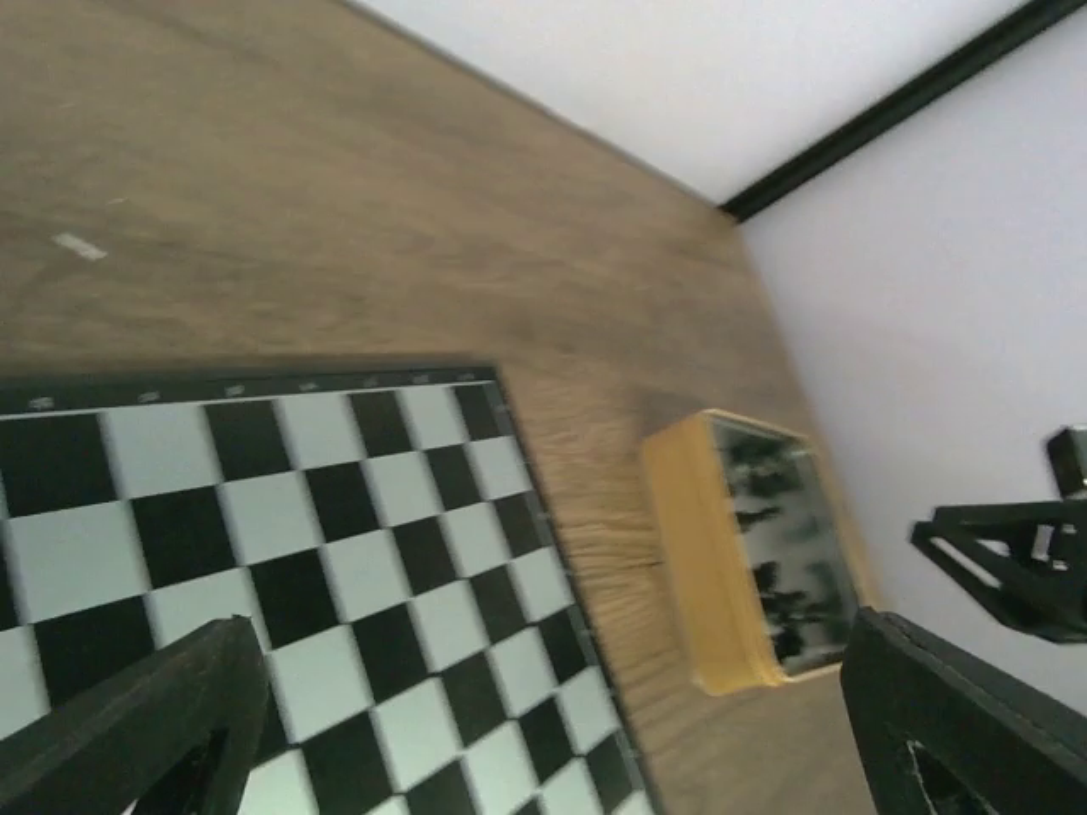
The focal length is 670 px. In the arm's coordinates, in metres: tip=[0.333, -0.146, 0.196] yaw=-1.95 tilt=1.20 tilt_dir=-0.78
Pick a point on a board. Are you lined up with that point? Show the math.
Board: at (357, 510)
Where the gripper would land if it went straight down: (138, 767)
Gap right in the picture ≈ 0.049 m
Gap up in the picture ≈ 0.098 m
Picture right, in the arm's axes = (cos(yaw), sin(yaw)) = (cos(-1.95), sin(-1.95)) = (-0.370, -0.929)
Picture up, in the arm's axes = (-sin(yaw), cos(yaw)) = (0.929, -0.370)
Move = gap right * picture right + gap up * picture up = 0.049 * (-0.370, -0.929) + 0.098 * (0.929, -0.370) = (0.073, -0.082) m
Target = tip + move = (0.333, -0.146) + (0.073, -0.082) = (0.406, -0.228) m
Length of the move = sqrt(0.073^2 + (-0.082)^2) = 0.110 m
Lined up (within 0.02 m)? 0.110 >= 0.02, so no
